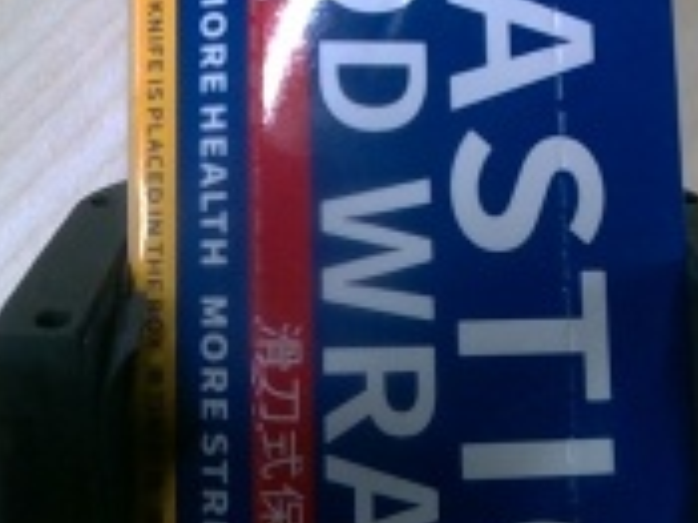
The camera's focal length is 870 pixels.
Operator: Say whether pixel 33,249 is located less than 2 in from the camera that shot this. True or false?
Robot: false
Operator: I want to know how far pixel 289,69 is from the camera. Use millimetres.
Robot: Around 82 mm.
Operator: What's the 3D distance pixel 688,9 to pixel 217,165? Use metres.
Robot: It's about 0.11 m.
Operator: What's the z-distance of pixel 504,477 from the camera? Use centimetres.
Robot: I'd say 8 cm.
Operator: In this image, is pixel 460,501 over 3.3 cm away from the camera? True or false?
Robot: true
